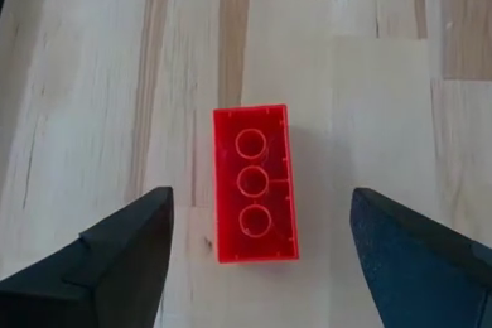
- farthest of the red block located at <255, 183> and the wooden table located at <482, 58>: The wooden table
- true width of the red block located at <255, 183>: 3cm
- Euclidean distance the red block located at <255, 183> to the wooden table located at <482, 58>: 13cm
